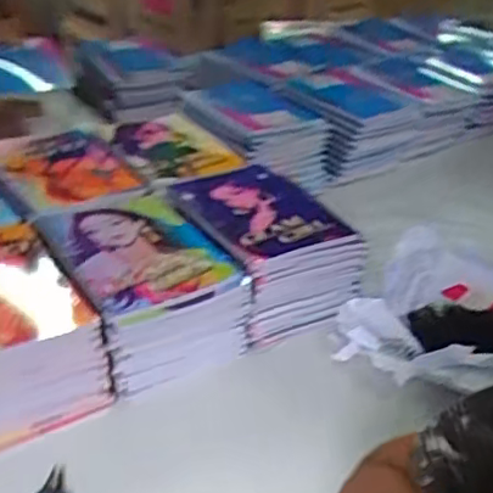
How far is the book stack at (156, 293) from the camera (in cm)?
76.4
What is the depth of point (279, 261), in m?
0.790
